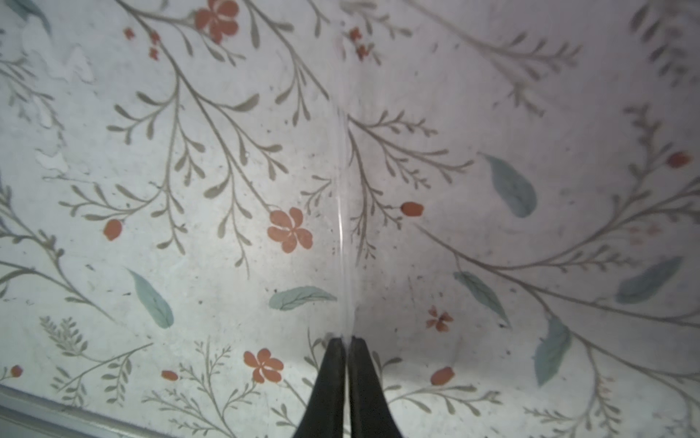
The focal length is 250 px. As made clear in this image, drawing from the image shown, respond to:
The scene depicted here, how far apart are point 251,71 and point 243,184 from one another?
3.8cm

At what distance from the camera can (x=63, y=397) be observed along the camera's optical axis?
0.129m

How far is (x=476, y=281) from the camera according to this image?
95 mm

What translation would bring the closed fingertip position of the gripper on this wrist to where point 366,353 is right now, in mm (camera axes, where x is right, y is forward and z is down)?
(7, -11, -6)

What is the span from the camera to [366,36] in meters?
0.081

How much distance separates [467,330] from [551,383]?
42 millimetres

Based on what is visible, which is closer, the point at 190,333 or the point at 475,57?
the point at 475,57

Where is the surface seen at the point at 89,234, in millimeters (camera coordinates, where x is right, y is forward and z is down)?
(-112, 107, 9)

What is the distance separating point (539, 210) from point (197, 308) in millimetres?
144

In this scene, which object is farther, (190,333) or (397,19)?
(190,333)

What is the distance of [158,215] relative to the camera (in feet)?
0.333

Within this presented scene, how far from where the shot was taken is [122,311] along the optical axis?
11.4cm

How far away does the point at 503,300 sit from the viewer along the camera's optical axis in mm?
96

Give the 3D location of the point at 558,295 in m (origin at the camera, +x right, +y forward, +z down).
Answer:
(0.081, 0.094, 0.030)

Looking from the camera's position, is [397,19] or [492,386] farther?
[492,386]

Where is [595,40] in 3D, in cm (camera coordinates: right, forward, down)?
(7.7, 7.6, -5.0)

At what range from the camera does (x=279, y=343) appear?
110mm

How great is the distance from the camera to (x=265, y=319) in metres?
0.108

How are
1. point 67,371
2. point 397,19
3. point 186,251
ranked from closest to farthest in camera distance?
1. point 397,19
2. point 186,251
3. point 67,371

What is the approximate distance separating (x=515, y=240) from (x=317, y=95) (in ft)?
0.287

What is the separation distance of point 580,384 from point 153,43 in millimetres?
206

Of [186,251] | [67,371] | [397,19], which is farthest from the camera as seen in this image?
[67,371]

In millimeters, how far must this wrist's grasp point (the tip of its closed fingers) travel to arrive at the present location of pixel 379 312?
20

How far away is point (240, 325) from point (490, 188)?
0.380 ft

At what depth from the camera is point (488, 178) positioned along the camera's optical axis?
87mm

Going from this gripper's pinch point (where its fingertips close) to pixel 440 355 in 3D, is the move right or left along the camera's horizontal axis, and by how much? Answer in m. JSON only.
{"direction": "right", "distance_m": 0.040}

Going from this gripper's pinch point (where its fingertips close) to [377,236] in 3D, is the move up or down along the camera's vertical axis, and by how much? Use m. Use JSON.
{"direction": "up", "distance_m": 0.042}
